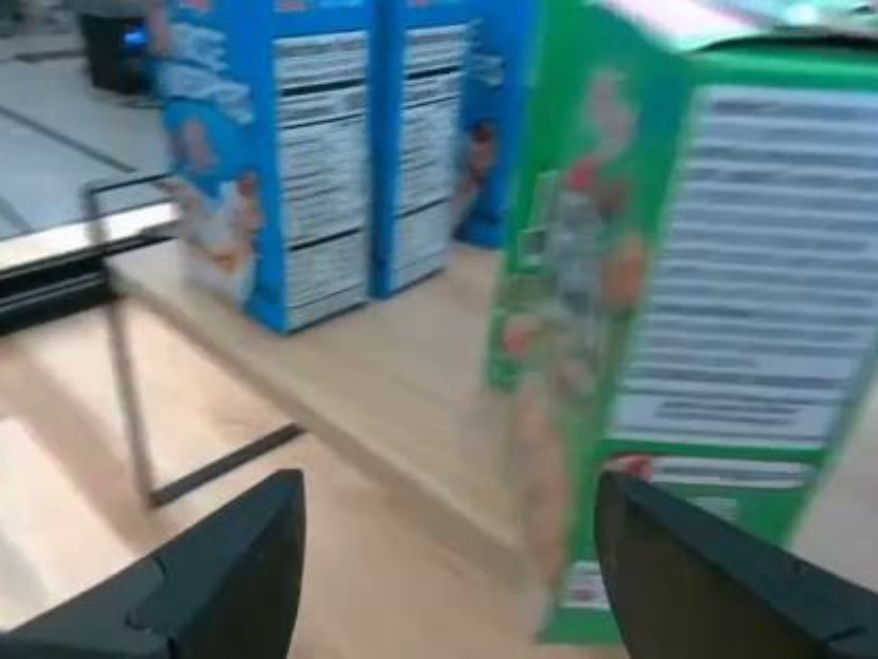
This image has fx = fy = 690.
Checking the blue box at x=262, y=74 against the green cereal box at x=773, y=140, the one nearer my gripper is the green cereal box.
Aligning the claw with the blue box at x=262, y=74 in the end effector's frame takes 5.0 cm to the left and 7.1 cm up.
